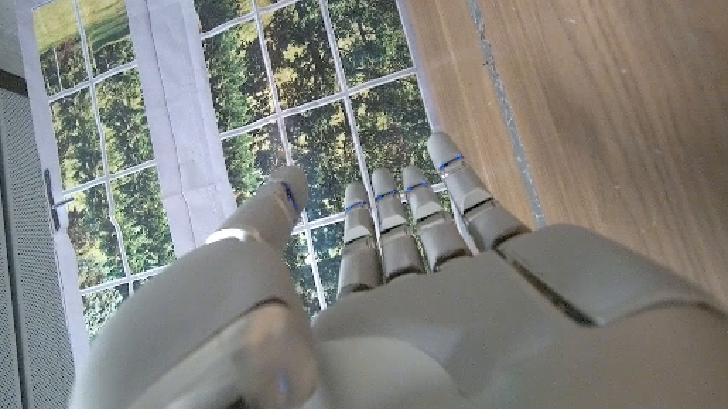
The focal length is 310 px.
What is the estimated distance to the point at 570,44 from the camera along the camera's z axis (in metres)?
0.168

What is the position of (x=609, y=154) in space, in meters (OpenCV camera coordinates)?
(0.125, -0.023, 0.160)

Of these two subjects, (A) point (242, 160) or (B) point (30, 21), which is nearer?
(A) point (242, 160)

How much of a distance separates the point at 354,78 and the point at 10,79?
153.6 cm

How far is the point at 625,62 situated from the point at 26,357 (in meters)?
1.676

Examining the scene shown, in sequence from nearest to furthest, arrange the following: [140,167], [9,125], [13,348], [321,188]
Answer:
[321,188]
[140,167]
[13,348]
[9,125]

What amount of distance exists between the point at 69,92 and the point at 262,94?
1.457 feet

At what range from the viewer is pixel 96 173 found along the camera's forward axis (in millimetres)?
652

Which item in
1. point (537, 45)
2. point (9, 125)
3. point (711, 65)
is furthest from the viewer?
point (9, 125)

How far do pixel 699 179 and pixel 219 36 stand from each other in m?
0.714

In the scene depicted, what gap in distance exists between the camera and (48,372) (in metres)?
1.126

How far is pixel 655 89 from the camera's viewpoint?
0.127 metres

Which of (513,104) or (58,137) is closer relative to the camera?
(513,104)

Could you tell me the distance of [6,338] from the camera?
1.051 metres

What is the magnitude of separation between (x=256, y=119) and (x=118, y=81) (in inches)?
12.83

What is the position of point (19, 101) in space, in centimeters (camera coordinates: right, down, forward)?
(-136.5, -37.6, 123.7)

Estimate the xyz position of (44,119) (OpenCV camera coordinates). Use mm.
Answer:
(-694, -170, 680)

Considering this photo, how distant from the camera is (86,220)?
0.651m

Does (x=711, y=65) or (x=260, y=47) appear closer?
(x=711, y=65)

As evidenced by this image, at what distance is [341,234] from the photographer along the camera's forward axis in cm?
55.5

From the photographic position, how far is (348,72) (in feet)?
1.877

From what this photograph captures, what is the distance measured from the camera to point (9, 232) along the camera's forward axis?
1120mm

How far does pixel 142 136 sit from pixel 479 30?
26.02 inches
